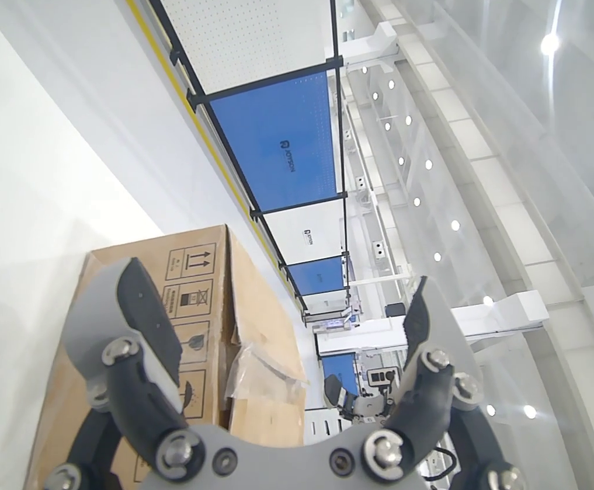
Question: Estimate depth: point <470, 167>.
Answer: Maybe 577 cm.

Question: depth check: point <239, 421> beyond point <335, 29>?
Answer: No.

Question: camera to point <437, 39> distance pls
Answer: 619 cm.

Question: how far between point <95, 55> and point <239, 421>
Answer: roughly 161 cm

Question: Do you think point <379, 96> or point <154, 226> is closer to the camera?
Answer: That would be point <154, 226>.

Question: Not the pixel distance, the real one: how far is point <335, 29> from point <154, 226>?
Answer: approx 207 cm

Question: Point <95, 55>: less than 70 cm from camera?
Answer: No.

